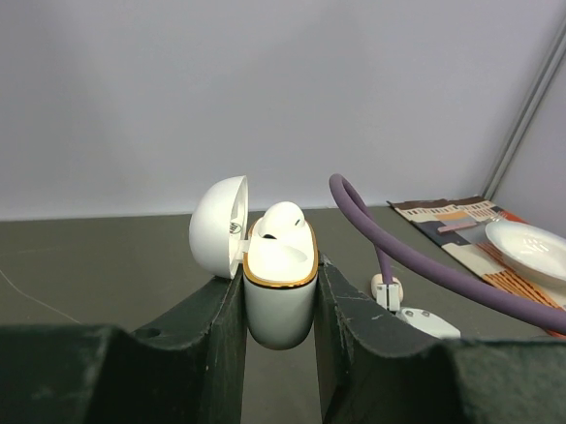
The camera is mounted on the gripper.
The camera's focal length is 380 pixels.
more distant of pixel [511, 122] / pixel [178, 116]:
pixel [511, 122]
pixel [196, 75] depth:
587 mm
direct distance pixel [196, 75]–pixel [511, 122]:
769 mm
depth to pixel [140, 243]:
560 mm
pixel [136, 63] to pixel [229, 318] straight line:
555 mm
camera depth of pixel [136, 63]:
545 mm
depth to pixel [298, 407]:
378 mm
